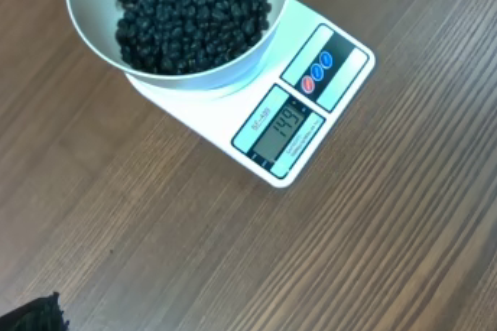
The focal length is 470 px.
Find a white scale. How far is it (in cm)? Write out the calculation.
Pixel: (265, 117)
Edge pixels: (206, 137), (299, 4)
Span in the image = sqrt((299 - 206)^2 + (137 - 4)^2) = 162 px
Real span: about 15.0 cm
Distance from the camera = focal length * real span / span in the image = 470 * 15.0 / 162 = 43.5 cm
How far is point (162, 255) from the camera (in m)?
0.396
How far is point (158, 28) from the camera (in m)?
0.383
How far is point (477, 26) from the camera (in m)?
0.454
